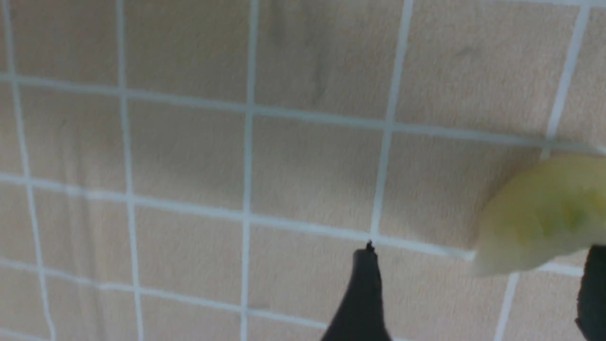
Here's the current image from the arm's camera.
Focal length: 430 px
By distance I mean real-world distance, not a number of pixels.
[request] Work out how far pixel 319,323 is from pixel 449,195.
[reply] 7.7 cm
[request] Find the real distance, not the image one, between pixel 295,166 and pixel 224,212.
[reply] 3.7 cm
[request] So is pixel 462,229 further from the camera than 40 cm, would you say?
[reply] no
